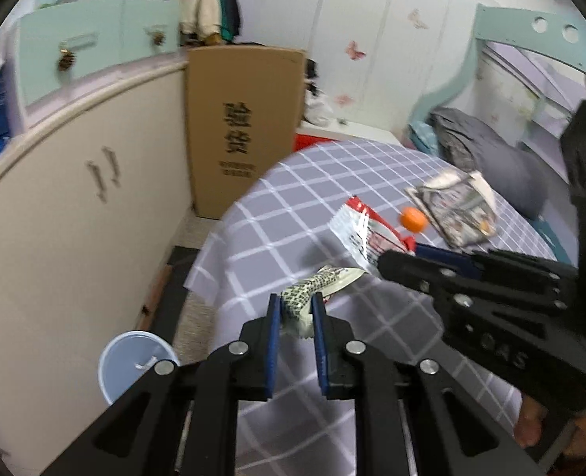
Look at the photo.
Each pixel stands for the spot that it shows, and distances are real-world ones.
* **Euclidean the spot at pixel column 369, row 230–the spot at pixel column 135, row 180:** 74 centimeters
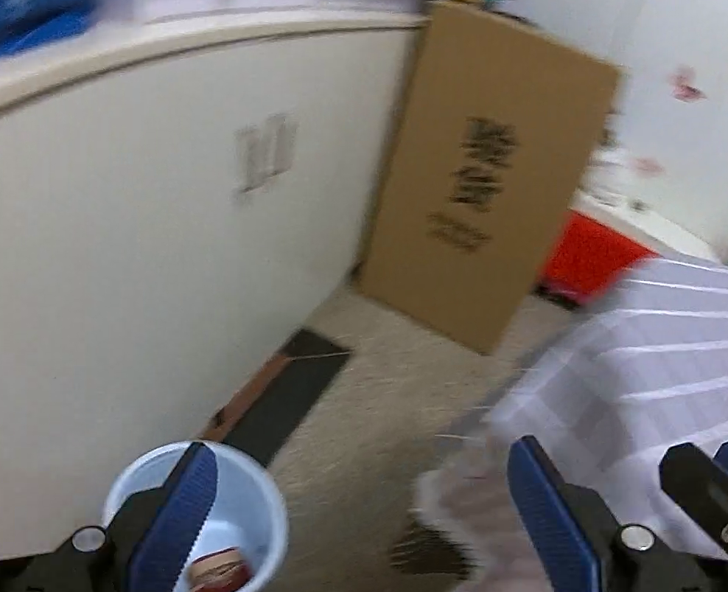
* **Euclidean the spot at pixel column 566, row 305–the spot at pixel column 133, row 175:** 147 centimeters
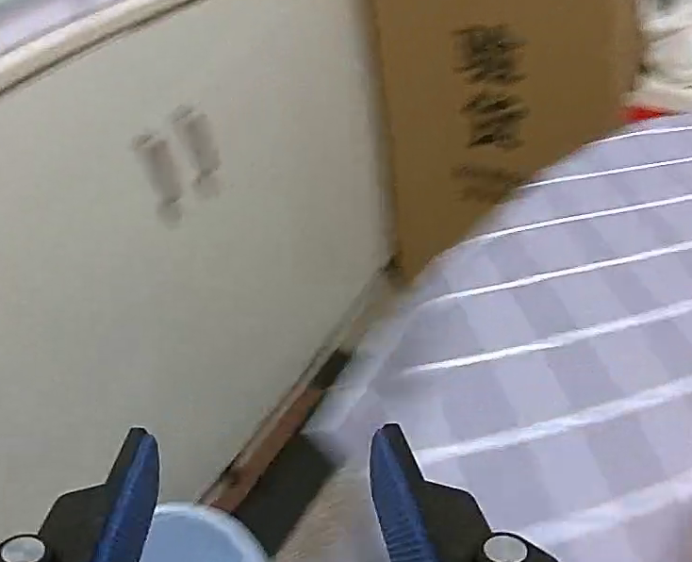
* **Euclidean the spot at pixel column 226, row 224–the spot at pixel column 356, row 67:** 43 centimeters
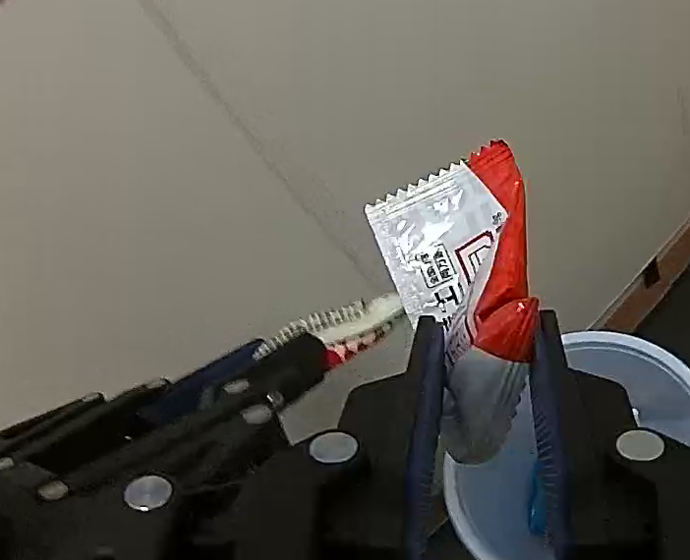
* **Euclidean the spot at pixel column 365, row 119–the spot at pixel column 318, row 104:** 4 centimeters
